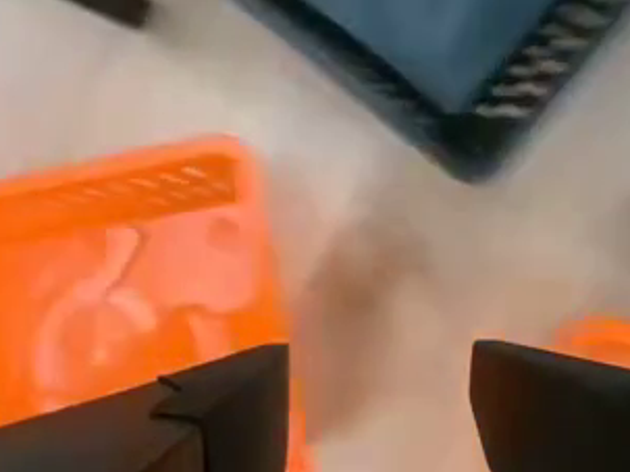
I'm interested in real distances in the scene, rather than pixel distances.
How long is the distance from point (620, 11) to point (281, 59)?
0.10 metres

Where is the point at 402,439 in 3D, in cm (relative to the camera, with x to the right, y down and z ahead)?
(2.8, 6.6, 21.5)

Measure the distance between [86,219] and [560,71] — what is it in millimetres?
144

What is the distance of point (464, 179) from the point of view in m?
0.20

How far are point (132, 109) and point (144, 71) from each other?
0.01m

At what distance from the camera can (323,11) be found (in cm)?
20.3

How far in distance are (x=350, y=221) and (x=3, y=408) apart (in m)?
0.13

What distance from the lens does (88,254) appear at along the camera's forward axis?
0.710ft

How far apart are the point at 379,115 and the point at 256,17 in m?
0.05

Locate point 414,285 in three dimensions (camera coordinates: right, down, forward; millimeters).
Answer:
(31, 16, 210)

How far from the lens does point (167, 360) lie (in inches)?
8.54

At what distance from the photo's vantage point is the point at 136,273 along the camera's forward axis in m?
0.21

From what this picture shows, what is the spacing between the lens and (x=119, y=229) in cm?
21.4

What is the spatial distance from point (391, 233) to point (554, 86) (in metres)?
0.06

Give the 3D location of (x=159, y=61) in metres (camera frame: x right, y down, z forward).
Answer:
(-0.048, -0.054, 0.209)

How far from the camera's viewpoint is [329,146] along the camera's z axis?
0.21m

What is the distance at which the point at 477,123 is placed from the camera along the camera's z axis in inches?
7.84

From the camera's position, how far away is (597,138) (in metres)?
0.20
